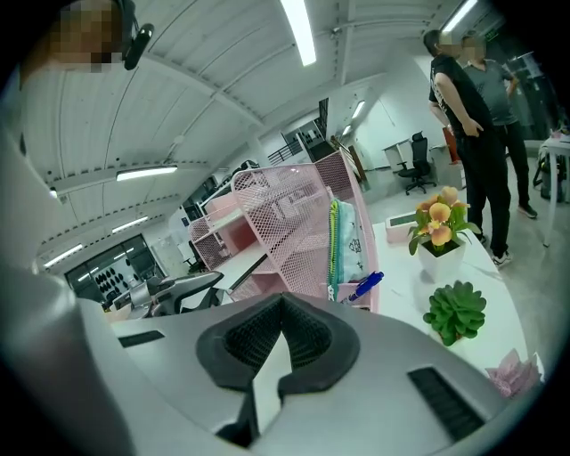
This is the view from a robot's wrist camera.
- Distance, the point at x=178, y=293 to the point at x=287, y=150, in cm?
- It's about 509.4 cm.
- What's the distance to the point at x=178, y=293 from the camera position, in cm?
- 15.7 cm, roughly.
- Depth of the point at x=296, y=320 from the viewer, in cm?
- That's 8.4 cm.
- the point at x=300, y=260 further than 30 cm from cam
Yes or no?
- no
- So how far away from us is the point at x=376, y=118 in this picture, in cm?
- That's 278.5 cm.
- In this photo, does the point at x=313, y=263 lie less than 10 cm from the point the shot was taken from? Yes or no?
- no
